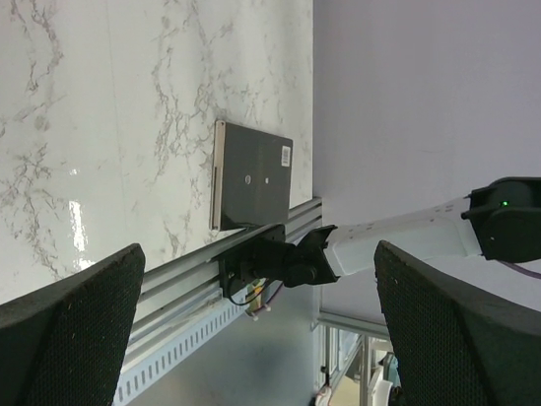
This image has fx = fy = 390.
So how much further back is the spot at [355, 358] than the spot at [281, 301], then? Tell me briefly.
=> Approximately 61.4 cm.
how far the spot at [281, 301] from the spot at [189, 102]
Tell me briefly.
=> approx 43.7 cm
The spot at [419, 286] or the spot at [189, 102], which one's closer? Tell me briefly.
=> That's the spot at [419, 286].
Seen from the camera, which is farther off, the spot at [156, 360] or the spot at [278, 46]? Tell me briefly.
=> The more distant is the spot at [278, 46].
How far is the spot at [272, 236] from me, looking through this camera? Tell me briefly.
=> 68.1 cm or so.
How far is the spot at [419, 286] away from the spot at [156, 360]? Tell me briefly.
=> Around 43.1 cm.
